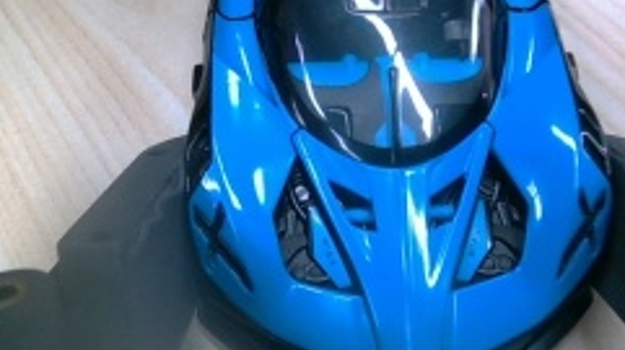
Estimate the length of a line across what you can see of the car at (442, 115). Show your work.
Real span ~ 5.8 cm
Endpoints: (193, 115), (592, 115)
Span in the image = 592 - 193 = 399 px
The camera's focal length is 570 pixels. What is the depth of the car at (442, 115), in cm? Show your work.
Depth = focal length * real span / span in the image = 570 * 5.8 / 399 = 8.3 cm
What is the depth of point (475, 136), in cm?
7.8
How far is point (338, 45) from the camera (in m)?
0.08
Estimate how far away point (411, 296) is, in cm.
7.1
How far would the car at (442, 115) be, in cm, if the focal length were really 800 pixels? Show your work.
Depth = focal length * real span / span in the image = 800 * 5.8 / 399 = 11.6 cm
